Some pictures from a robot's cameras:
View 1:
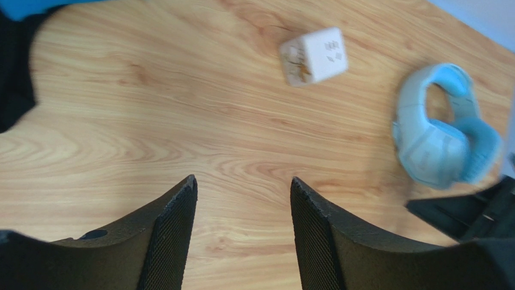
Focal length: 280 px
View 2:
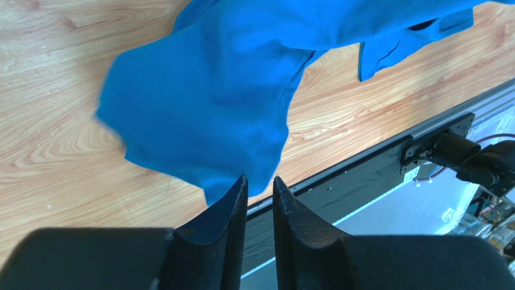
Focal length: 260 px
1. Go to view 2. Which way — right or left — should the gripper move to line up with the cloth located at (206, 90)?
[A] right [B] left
B
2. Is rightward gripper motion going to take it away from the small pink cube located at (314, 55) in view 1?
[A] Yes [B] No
B
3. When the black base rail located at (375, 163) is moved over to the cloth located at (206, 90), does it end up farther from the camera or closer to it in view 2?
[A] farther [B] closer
B
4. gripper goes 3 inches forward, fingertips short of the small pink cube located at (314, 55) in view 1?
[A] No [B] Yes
B
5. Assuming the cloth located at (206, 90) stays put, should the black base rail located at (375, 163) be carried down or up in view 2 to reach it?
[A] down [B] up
B
